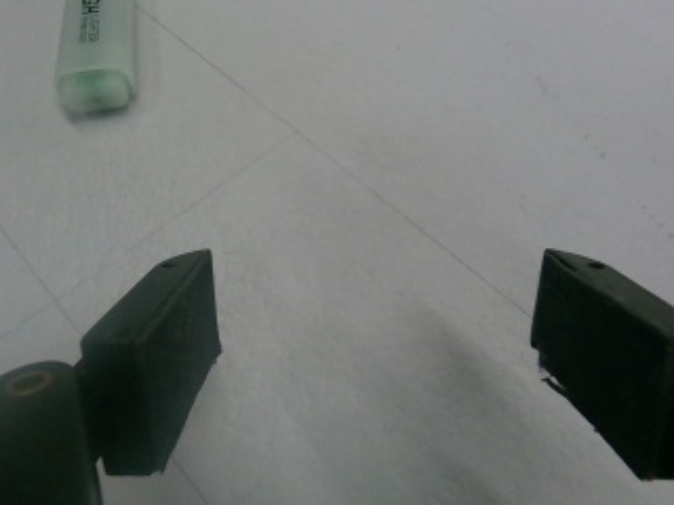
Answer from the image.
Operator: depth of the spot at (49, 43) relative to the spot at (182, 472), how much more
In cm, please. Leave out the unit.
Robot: 7.1
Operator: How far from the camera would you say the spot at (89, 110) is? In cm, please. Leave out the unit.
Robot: 15.9
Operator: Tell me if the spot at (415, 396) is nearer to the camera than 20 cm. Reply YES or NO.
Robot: YES
